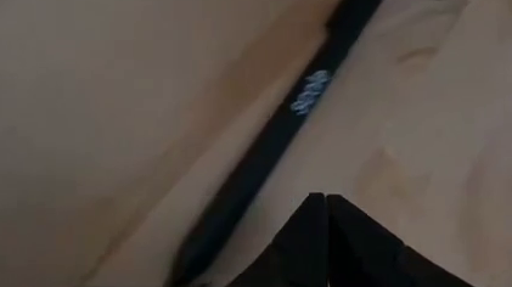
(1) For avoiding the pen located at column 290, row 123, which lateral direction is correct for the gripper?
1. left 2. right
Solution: 2
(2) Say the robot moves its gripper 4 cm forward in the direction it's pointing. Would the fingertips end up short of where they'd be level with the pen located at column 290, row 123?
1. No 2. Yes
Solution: 1
